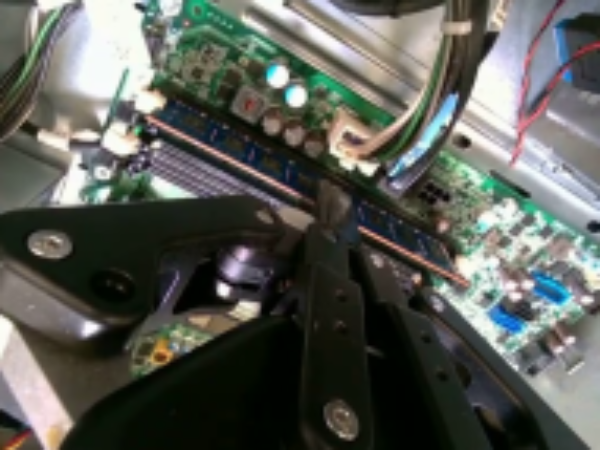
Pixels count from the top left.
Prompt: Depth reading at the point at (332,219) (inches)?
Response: 5

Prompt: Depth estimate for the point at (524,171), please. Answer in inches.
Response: 8

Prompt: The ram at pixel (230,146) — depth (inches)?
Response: 6

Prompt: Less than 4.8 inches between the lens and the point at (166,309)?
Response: yes

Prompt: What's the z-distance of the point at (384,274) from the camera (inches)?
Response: 5

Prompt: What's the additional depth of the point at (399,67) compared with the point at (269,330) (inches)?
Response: 4

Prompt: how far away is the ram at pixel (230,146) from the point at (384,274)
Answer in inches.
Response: 3

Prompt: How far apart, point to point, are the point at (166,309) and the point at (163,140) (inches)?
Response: 4

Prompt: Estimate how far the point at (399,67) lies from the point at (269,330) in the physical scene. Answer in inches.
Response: 5

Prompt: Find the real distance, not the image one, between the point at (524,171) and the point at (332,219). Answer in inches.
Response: 4

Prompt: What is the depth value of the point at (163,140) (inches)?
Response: 7

